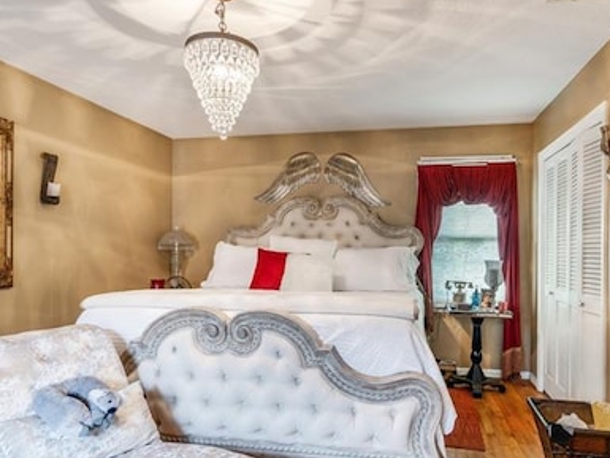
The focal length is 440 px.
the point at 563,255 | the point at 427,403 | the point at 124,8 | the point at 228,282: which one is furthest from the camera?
the point at 228,282

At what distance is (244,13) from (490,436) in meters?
2.99

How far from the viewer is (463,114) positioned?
3.89m

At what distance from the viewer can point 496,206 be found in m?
4.03

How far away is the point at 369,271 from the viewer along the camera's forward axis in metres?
3.80

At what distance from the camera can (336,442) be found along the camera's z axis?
6.66ft

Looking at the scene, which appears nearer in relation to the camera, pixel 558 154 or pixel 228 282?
pixel 558 154

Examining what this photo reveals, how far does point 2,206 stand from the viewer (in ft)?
10.1

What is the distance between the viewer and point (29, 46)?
114 inches

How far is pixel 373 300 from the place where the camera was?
85.1 inches

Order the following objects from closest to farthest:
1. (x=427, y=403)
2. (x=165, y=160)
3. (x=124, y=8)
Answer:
(x=427, y=403)
(x=124, y=8)
(x=165, y=160)

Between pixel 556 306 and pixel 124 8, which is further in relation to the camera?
pixel 556 306

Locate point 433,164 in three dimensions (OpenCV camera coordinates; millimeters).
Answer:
(1273, -628, 4195)

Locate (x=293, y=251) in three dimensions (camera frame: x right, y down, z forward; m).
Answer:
(-0.08, 0.22, 4.12)

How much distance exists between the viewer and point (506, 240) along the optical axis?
3948 mm

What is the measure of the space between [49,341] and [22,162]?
1835mm

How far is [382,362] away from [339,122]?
2790 millimetres

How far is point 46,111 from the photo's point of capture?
3472 millimetres

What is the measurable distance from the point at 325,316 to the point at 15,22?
2.34m

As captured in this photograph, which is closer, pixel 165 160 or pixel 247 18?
pixel 247 18

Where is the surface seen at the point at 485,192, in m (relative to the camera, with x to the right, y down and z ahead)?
(1.74, -0.34, 4.04)

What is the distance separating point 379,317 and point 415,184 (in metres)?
2.57

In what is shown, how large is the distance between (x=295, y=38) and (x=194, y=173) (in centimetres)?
278
